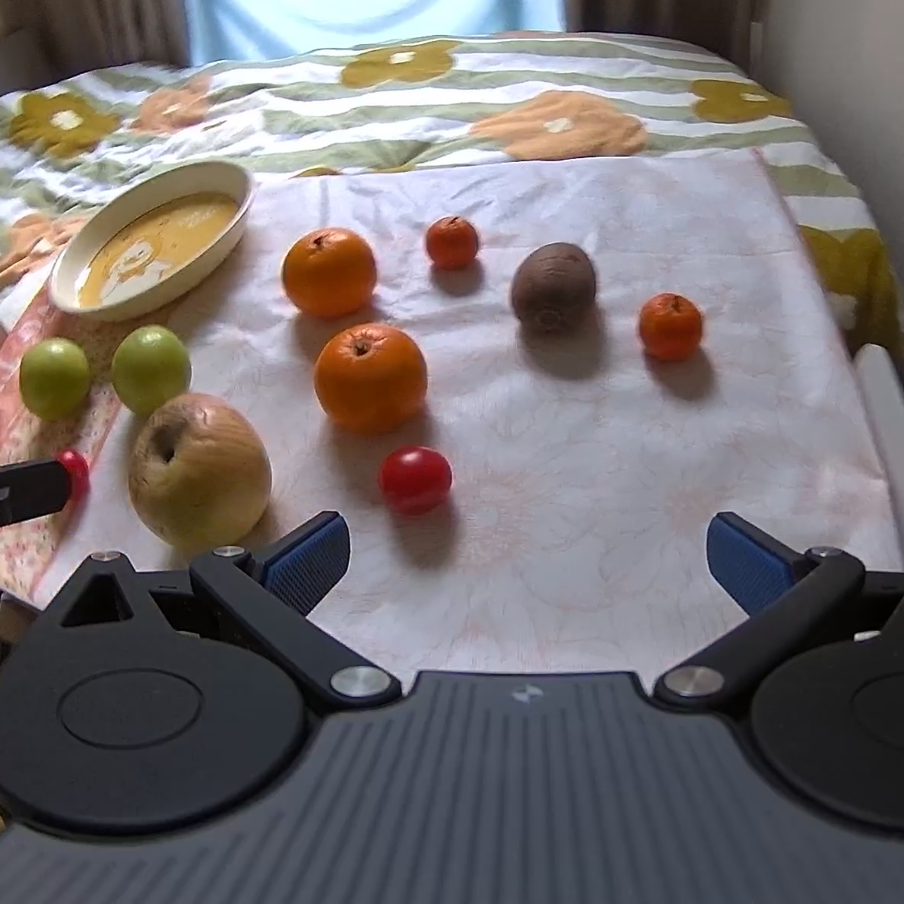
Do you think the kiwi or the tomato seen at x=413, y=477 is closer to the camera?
tomato
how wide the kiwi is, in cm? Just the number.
4.8
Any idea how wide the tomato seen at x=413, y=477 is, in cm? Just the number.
3.3
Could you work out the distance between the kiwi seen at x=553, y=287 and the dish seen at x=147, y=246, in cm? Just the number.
36.0
